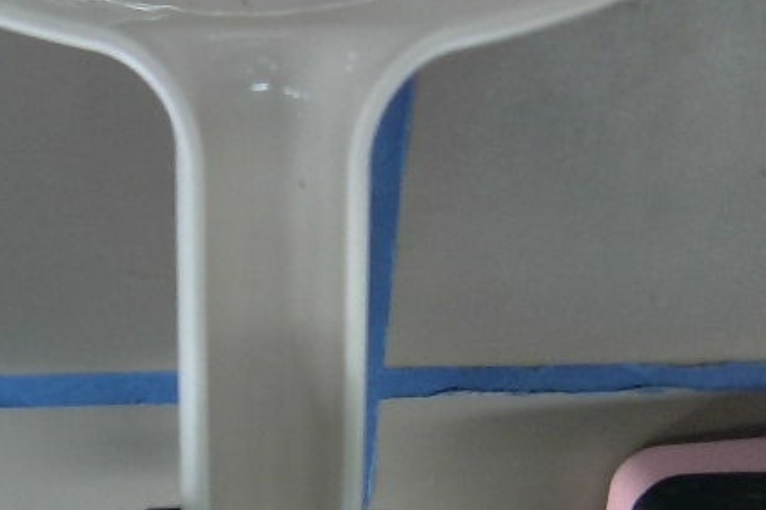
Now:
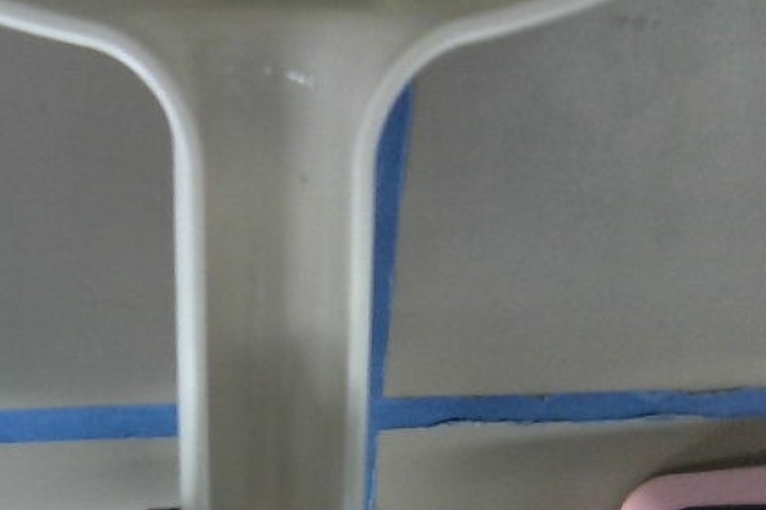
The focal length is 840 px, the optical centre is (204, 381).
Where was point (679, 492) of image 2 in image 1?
[669, 462]
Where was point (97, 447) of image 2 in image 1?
[109, 412]
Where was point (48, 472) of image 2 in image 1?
[61, 437]
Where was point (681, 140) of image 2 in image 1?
[672, 120]
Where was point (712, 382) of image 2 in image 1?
[701, 355]
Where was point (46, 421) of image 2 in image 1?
[60, 387]
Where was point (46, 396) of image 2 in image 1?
[61, 362]
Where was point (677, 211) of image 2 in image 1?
[669, 189]
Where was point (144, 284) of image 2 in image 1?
[156, 254]
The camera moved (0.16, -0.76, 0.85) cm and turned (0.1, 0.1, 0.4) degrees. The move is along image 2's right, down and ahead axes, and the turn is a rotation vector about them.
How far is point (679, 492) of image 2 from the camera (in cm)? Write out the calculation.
Match in image 1: (669, 462)
Lens distortion: small
With the camera's turn undone = (669, 462) rotated by (-0.1, -0.1, -0.4) degrees = (668, 460)
Parallax in y = 460 - 492 = -32 px
Pixels from centre = 460 - 381 = 79 px
Depth = (focal length · move down - pixels from centre · move ahead) / parallax = (840 · (-0.76) - 79 · 0.85) / (-32) = (-638.4 - 67.15) / (-32) = -705.55 / (-32) = 22.0 cm
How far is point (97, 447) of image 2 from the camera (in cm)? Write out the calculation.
Match in image 1: (109, 412)
Lens distortion: small
With the camera's turn undone = (109, 412) rotated by (-0.1, -0.1, -0.4) degrees = (108, 414)
Parallax in y = 414 - 447 = -33 px
Pixels from centre = 414 - 381 = 33 px
Depth = (focal length · move down - pixels from centre · move ahead) / parallax = (840 · (-0.76) - 33 · 0.85) / (-33) = (-638.4 - 28.05) / (-33) = -666.45 / (-33) = 20.2 cm
